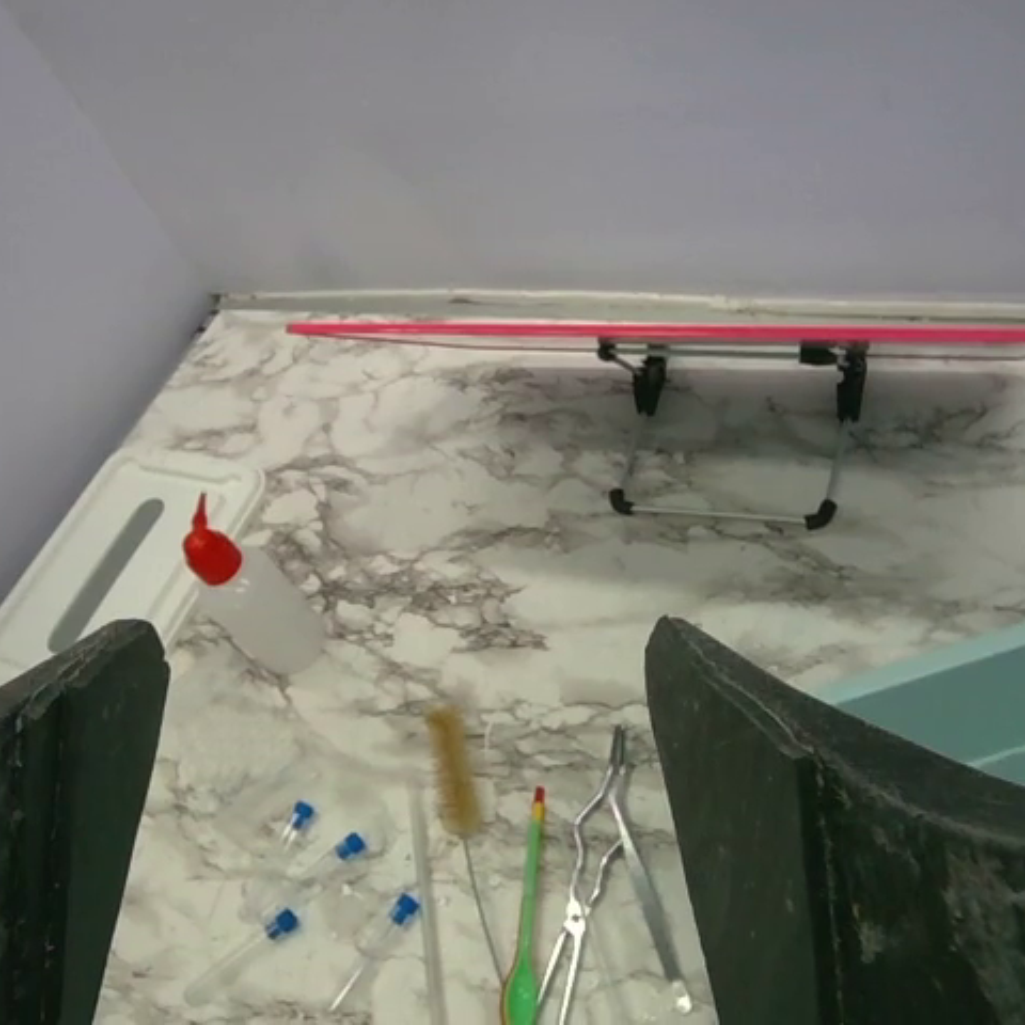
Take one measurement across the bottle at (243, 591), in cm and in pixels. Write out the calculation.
Physical span ~ 5.7 cm
Edge pixels: (216, 619), (271, 564)
Apparent span = sqrt((271 - 216)**2 + (619 - 564)**2) = 78 px
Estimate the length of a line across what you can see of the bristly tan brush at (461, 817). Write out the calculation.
Physical span ~ 15.8 cm
Edge pixels: (439, 706), (487, 947)
Apparent span = sqrt((487 - 439)**2 + (947 - 706)**2) = 246 px
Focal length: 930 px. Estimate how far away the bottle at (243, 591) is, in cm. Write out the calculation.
Distance from the camera = focal length * physical span / apparent span = 930 * 5.7 / 78 = 68.0 cm
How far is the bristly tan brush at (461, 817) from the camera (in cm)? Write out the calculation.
Distance from the camera = focal length * physical span / apparent span = 930 * 15.8 / 246 = 59.7 cm
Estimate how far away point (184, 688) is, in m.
0.748
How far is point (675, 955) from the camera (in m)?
0.506
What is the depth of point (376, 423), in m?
0.860
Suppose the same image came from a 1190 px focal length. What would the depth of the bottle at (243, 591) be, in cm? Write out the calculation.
Distance from the camera = focal length * physical span / apparent span = 1190 * 5.7 / 78 = 87.0 cm
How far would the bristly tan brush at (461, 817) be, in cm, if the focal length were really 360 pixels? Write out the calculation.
Distance from the camera = focal length * physical span / apparent span = 360 * 15.8 / 246 = 23.1 cm
